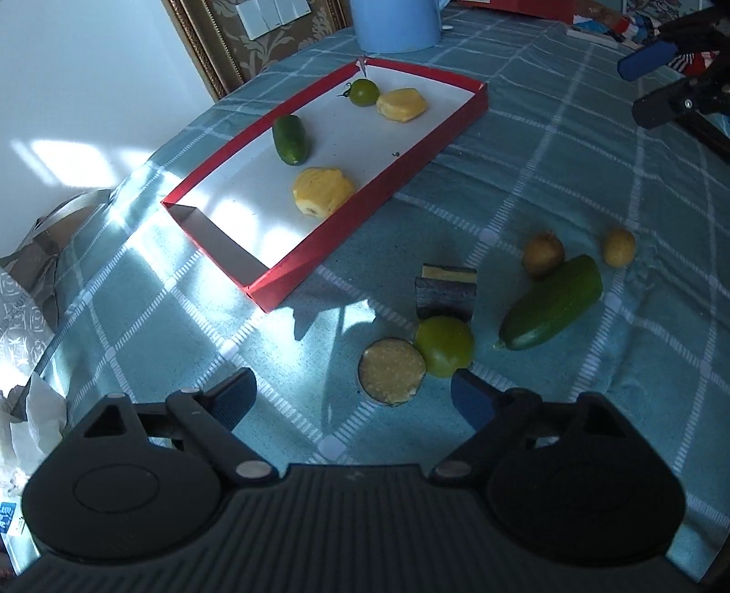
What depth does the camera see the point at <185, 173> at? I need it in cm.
Its depth is about 37.7 centimetres.

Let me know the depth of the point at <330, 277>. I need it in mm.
245 millimetres or so.

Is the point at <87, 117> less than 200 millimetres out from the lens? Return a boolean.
false

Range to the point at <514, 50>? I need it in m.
0.404 metres or so.

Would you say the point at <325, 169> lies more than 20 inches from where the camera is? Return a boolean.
false

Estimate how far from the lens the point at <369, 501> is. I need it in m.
It's roughly 0.052 metres from the lens.

